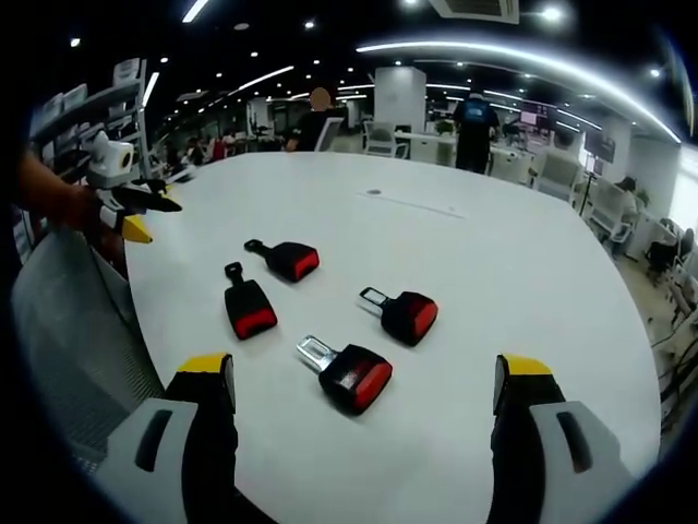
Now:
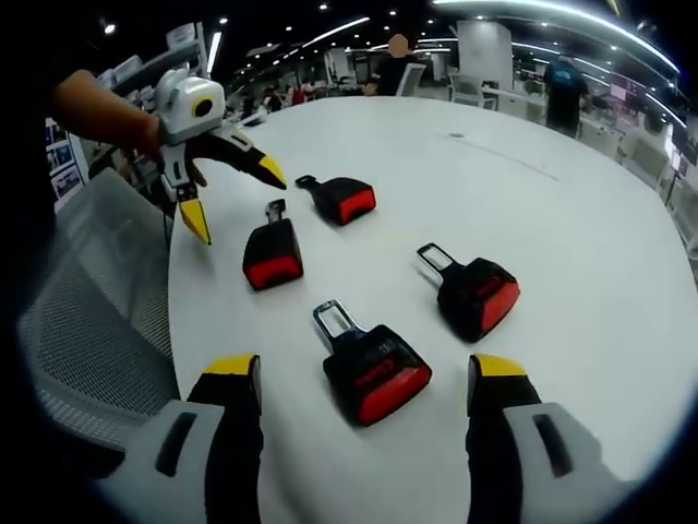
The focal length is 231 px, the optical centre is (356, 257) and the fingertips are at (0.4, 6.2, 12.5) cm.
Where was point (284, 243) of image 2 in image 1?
[258, 299]
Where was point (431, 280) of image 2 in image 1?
[373, 312]
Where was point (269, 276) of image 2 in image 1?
[252, 327]
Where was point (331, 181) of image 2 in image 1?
[279, 246]
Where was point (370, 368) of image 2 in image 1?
[353, 370]
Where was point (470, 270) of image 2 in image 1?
[400, 301]
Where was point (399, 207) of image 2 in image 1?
[337, 263]
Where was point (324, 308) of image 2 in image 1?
[304, 341]
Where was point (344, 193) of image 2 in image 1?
[296, 257]
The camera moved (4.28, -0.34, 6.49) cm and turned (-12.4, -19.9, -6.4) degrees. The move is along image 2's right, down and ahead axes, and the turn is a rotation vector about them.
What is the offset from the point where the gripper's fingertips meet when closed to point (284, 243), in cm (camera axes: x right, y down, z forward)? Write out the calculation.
Same point in image 1: (258, 299)
Lens distortion: too large to triangulate
Depth by eye ≈ 19.5 cm
Right of the camera ≈ -6.3 cm
Down from the camera ≈ -1.2 cm
Offset = (right, down, depth) − fingertips = (-6.3, -1.2, 19.5) − (0.4, 6.2, 12.5) = (-6.7, -7.4, 7.0) cm
Is that point where the fingertips would close? no
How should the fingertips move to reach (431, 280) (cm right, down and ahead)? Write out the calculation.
Same point in image 1: (373, 312)
Lens distortion: too large to triangulate
Depth by eye ≈ 18.1 cm
Right of the camera ≈ 6.1 cm
Down from the camera ≈ 1.8 cm
Offset = (right, down, depth) − fingertips = (6.1, 1.8, 18.1) − (0.4, 6.2, 12.5) = (5.7, -4.4, 5.6) cm
Is that point where the fingertips would close? no
